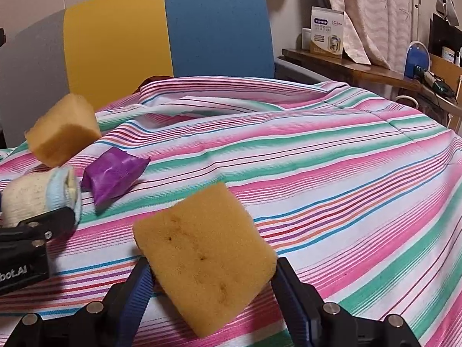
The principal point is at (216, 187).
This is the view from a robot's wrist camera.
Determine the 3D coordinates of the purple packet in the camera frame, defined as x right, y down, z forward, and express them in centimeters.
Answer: (-8.1, -1.7, 17.4)
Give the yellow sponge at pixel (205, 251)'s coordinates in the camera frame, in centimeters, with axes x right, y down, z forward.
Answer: (-0.3, 2.6, 11.3)
